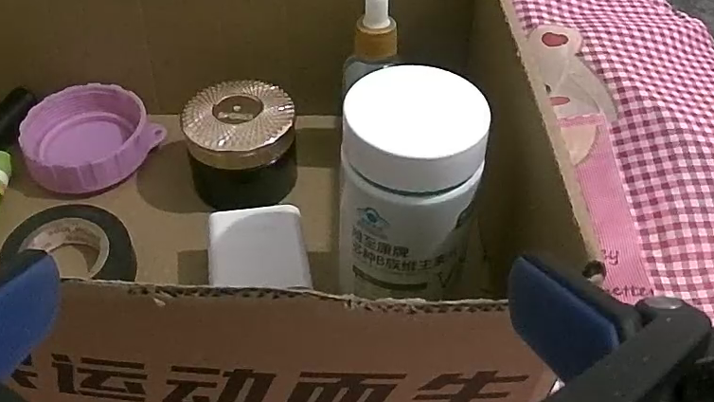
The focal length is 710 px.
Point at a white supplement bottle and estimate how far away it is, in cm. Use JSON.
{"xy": [416, 122], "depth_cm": 25.0}
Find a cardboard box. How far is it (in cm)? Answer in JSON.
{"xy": [169, 357], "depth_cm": 20.9}
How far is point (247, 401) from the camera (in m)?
0.22
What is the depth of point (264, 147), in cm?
34.8
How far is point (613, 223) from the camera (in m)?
0.34
